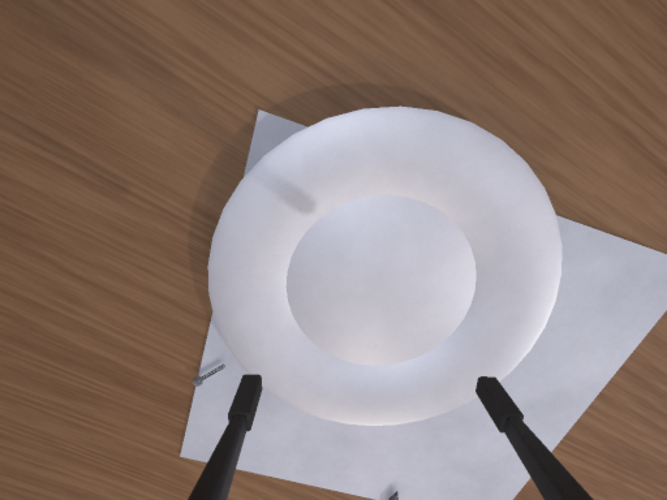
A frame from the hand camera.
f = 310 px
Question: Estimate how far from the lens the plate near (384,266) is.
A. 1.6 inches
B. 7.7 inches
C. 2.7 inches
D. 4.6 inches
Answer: B.

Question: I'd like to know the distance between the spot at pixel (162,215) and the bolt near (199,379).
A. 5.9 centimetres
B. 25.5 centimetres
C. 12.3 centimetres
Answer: C.

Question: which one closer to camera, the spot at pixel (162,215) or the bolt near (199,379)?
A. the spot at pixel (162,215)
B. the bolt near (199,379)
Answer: A.

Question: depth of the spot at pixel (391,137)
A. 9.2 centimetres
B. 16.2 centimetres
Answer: B.

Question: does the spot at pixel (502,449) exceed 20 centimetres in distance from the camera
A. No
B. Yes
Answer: B.

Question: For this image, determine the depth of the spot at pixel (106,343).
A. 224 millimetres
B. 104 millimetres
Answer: A.

